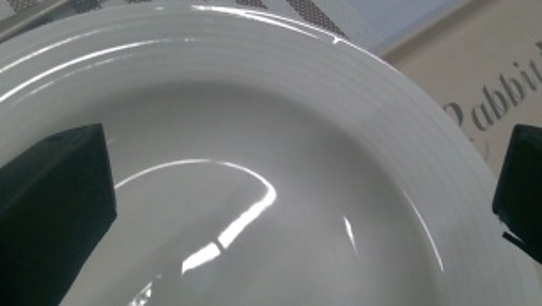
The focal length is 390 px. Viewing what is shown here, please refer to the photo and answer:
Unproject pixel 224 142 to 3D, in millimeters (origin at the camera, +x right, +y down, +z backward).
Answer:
(-18, -4, -152)

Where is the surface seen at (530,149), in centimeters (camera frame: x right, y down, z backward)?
(5.2, -0.1, -7.6)

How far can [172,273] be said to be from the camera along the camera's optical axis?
13.6 cm

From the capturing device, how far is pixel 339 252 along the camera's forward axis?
141 mm

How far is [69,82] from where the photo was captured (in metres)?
0.135

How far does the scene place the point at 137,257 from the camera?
0.447 feet

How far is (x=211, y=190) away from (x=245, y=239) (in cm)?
2.3

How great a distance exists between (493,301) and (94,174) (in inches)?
4.75

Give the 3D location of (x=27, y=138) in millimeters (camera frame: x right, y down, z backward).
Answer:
(-80, -5, -128)

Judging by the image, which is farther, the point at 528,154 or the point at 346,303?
the point at 346,303

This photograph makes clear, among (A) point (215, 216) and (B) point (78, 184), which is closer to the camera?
(B) point (78, 184)

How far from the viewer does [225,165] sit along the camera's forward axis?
5.97 inches

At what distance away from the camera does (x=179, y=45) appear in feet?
0.478

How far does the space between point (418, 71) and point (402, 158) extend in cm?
7.1

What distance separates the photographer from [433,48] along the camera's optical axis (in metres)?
0.196

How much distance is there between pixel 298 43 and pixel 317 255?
0.081m

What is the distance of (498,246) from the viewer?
12.3 cm

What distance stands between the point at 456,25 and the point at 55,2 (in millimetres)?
202

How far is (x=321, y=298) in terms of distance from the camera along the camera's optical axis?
0.136 m

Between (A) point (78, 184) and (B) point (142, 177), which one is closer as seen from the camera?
(A) point (78, 184)

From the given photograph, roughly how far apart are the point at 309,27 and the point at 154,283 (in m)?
0.112
